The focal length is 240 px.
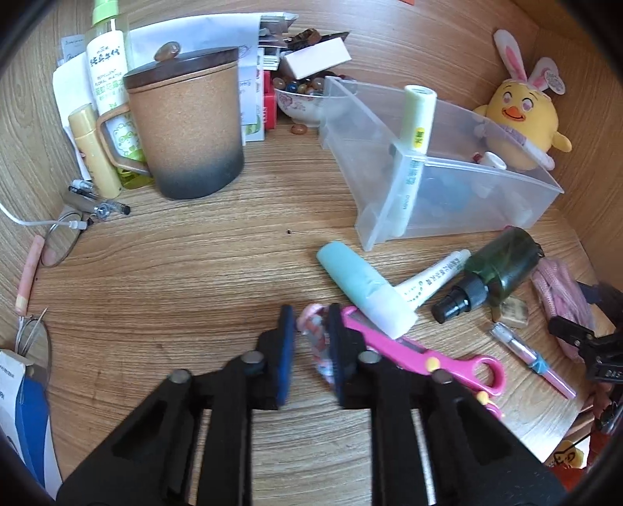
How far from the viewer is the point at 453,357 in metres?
0.120

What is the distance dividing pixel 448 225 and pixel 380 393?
0.507 feet

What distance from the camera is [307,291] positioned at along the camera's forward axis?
0.142 meters

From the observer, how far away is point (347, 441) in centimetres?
9.1

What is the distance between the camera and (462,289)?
12.7 centimetres

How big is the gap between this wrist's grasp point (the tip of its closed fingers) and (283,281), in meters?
0.028

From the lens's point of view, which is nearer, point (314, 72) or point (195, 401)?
point (195, 401)

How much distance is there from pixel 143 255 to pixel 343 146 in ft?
0.590

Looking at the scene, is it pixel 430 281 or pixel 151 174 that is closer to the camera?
pixel 430 281

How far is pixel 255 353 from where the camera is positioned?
79 mm

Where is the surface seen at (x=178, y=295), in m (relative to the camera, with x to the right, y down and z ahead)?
(-0.082, 0.027, 0.130)

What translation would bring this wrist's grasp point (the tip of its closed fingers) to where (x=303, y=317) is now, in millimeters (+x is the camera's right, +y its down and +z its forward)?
(-4, -1, -11)

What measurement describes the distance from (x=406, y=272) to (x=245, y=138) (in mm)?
213

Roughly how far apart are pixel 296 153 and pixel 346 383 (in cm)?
22.1

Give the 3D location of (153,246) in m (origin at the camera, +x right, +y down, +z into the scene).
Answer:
(-0.116, -0.004, 0.149)

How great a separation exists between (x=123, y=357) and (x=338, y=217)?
180mm

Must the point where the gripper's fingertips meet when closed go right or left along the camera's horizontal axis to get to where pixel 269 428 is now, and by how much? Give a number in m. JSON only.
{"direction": "left", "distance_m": 0.020}

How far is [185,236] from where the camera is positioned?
158 millimetres

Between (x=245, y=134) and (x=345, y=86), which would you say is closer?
(x=345, y=86)

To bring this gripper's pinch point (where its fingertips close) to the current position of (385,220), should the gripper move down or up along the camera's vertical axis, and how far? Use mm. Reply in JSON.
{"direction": "up", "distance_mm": 54}

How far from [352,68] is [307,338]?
35.8 cm

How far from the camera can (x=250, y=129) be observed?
0.230 m

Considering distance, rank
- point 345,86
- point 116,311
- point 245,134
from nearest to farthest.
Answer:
point 116,311
point 345,86
point 245,134

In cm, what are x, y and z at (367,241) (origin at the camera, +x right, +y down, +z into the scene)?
(3.7, -0.7, 15.8)

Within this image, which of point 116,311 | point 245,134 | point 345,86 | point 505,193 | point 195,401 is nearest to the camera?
point 195,401

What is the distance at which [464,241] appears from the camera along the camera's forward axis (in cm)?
18.2

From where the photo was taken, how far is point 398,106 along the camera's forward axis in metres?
0.226
